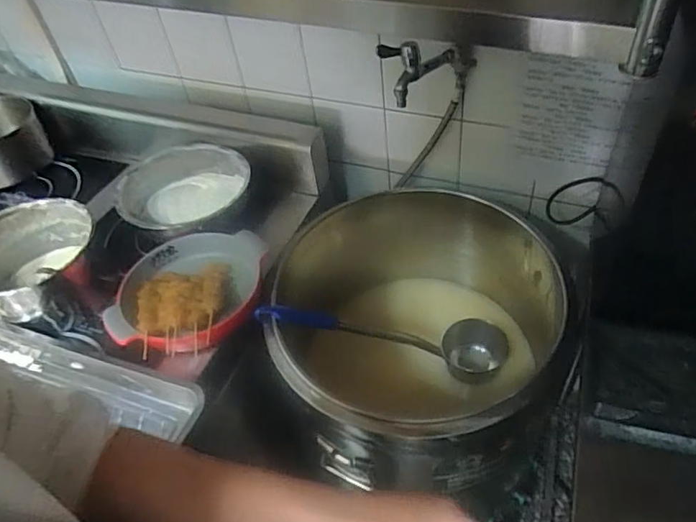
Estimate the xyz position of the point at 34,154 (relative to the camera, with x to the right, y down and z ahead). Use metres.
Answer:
(-0.626, -0.221, 1.160)

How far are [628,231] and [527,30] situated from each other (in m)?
0.302

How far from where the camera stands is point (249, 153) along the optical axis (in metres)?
1.041

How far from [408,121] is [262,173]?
0.298 m

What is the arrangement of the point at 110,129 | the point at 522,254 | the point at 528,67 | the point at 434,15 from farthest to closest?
the point at 110,129 > the point at 522,254 > the point at 528,67 > the point at 434,15

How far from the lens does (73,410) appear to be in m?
0.424

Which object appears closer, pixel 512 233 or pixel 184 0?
pixel 184 0

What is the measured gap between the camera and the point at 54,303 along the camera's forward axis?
86.2cm

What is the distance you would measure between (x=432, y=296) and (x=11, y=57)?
1063 mm

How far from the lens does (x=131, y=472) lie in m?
0.408

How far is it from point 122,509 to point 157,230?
598 millimetres

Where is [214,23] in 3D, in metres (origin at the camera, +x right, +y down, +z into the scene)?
(-0.235, -0.430, 0.974)

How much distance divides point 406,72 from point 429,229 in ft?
1.249

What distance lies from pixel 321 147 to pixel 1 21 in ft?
2.580

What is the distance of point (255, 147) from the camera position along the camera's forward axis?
1.029m

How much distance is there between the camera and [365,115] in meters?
1.017

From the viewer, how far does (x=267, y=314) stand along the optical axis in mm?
817

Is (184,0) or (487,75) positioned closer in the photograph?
(184,0)

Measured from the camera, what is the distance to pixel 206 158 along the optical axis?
3.479 feet

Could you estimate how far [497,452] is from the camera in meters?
0.783

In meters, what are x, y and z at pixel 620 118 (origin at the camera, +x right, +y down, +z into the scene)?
(0.466, -0.243, 0.849)

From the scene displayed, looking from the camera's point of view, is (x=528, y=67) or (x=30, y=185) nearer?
(x=528, y=67)

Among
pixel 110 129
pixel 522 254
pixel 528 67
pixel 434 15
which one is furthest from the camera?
pixel 110 129
